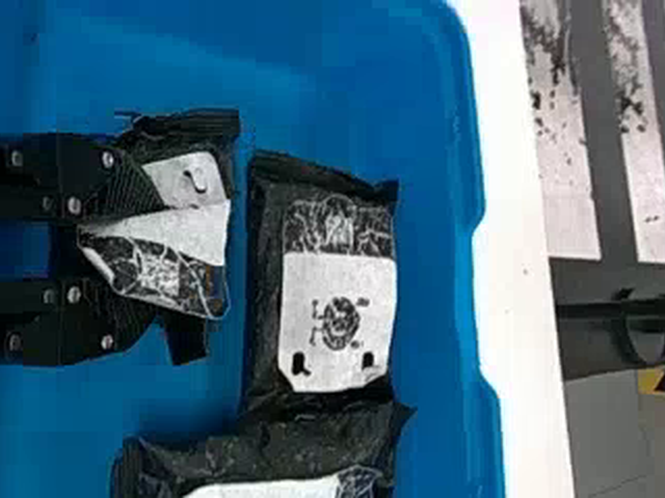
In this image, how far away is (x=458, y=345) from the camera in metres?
0.224

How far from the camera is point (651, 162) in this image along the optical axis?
231.9 centimetres

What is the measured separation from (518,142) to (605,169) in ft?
6.516

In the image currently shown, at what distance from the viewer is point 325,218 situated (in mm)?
213

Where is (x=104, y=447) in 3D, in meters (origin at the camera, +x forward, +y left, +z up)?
(0.186, 0.098, -0.085)

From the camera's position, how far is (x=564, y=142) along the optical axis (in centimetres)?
191.1

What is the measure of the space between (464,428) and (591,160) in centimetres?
212.3

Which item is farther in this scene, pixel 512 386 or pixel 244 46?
pixel 512 386

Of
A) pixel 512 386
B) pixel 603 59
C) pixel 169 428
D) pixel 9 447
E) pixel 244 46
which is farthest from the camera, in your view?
pixel 603 59

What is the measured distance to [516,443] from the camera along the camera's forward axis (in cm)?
33.5

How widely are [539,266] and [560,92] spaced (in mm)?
1884

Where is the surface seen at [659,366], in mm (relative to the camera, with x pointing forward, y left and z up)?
(1992, -1379, -498)

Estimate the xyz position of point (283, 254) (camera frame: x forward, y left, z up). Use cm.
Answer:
(20.4, 2.3, -0.2)

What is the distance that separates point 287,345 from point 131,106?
137 mm

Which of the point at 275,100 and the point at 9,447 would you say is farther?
the point at 275,100

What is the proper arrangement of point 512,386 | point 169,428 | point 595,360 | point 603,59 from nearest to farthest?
point 169,428, point 512,386, point 595,360, point 603,59

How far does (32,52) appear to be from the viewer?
188 mm

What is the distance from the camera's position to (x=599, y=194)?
199.7cm

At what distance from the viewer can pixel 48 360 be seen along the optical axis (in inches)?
4.98

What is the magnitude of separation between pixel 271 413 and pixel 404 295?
0.306ft

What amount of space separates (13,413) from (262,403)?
10.0 centimetres

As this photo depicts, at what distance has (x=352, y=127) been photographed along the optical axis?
27.4 centimetres

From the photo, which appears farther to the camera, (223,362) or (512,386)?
(512,386)
